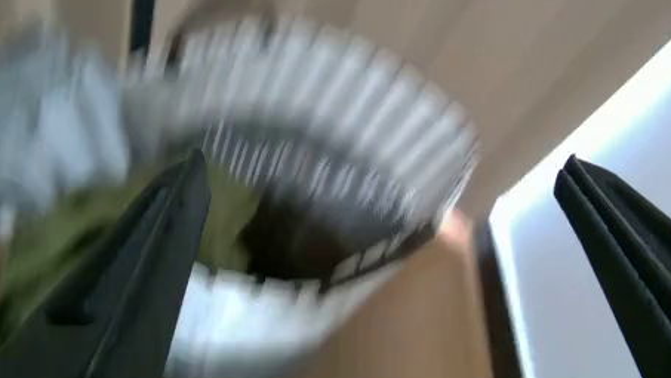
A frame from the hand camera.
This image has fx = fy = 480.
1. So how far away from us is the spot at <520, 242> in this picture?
Roughly 1.013 m.
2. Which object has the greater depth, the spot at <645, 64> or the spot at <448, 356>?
The spot at <448, 356>, by depth.
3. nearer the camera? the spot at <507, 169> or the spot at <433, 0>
That would be the spot at <433, 0>.
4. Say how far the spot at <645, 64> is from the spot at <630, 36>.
Looks like 0.066 m.
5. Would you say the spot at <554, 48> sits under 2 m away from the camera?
Yes
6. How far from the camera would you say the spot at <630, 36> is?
The depth is 0.779 m.
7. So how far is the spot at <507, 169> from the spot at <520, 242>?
Roughly 0.158 m.
